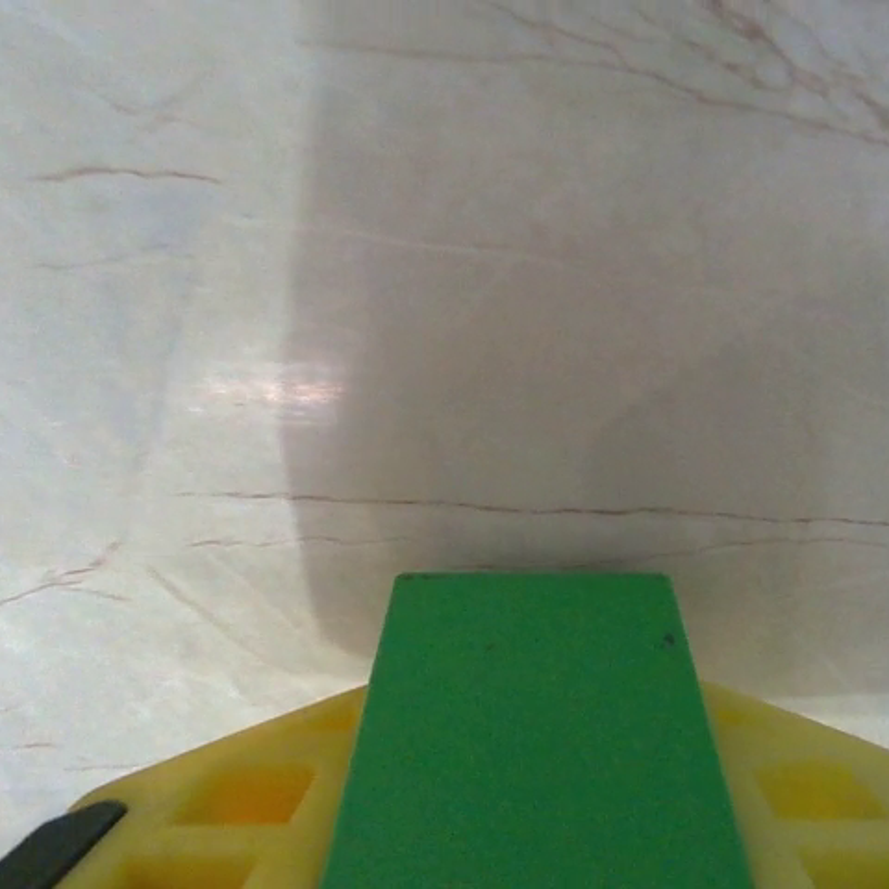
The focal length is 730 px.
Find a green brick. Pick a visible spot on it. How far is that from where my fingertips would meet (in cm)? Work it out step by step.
Where the fingertips would meet: pixel (529, 721), depth ≈ 9.3 cm
Green brick: pixel (536, 751), depth ≈ 6.6 cm
Ahead = object depth − fingertip depth = 6.6 − 9.3 = -2.7 cm
Right of the fingertips ≈ 0.0 cm
Down from the fingertips ≈ -0.7 cm
Distance = √(ahead² + right² + down²) = √((-2.7)² + 0.0² + (-0.7)²) = 2.8 cm
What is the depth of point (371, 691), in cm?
7.3
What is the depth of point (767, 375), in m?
0.076
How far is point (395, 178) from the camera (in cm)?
7.1
